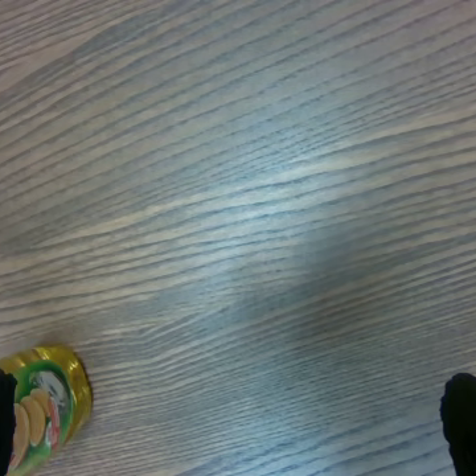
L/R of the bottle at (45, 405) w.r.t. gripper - left
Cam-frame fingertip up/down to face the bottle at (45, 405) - down
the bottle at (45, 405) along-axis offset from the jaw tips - 104 millimeters
